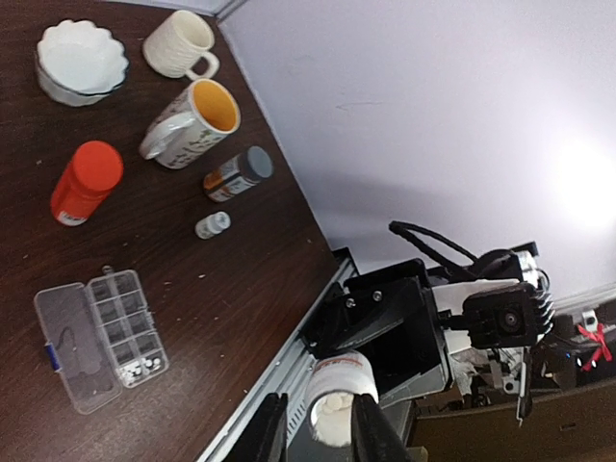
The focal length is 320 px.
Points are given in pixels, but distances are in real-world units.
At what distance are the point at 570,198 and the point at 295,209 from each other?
623 mm

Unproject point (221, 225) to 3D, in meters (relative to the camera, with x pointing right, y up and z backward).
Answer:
(-0.134, 0.021, -0.444)

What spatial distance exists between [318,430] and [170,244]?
0.367 meters

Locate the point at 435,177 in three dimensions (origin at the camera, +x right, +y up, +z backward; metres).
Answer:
(0.262, 0.140, -0.674)

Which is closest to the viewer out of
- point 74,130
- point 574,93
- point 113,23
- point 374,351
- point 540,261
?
point 374,351

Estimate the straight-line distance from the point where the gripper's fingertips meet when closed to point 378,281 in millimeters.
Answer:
143

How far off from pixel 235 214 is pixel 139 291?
23.4 cm

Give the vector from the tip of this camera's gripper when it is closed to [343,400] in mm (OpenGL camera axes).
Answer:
(9, -9, -23)

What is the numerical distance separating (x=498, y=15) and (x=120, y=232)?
2.539 feet

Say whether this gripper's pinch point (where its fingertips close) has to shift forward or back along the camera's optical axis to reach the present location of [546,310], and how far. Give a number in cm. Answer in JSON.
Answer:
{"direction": "forward", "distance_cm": 5.1}

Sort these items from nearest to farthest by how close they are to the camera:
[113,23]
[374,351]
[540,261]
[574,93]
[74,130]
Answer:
[374,351] → [74,130] → [113,23] → [574,93] → [540,261]

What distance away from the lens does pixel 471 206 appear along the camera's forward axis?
66.5cm

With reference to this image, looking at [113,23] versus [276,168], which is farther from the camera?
[276,168]

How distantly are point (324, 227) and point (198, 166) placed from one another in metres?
0.405

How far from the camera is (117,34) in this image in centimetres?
39.7

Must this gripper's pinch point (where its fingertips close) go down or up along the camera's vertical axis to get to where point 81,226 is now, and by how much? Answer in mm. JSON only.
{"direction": "up", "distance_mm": 69}

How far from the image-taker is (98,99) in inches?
13.17

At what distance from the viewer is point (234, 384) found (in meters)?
0.431

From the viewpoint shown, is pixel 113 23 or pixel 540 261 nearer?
pixel 113 23

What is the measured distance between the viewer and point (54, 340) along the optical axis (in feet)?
0.813

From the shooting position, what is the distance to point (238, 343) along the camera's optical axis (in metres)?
0.462

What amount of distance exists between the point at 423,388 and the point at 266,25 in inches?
32.39

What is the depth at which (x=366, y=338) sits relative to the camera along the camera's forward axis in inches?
6.43

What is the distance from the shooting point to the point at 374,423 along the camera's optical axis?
0.073 m

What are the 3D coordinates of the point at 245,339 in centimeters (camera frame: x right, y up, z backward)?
(-11.0, -15.3, -48.0)

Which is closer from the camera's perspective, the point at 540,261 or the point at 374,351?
the point at 374,351

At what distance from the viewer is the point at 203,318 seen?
425mm
